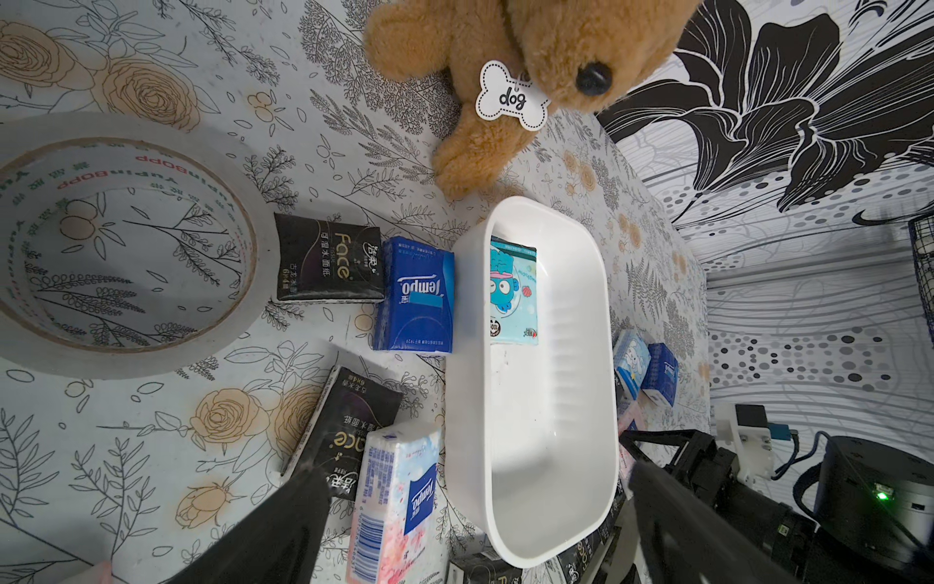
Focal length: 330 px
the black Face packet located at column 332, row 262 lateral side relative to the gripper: left
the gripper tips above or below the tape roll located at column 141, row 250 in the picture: below
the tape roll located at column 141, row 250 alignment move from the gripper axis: 16.5 cm to the left, 3.2 cm up
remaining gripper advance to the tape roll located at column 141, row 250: 9.3 cm
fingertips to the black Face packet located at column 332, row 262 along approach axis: 12.2 cm
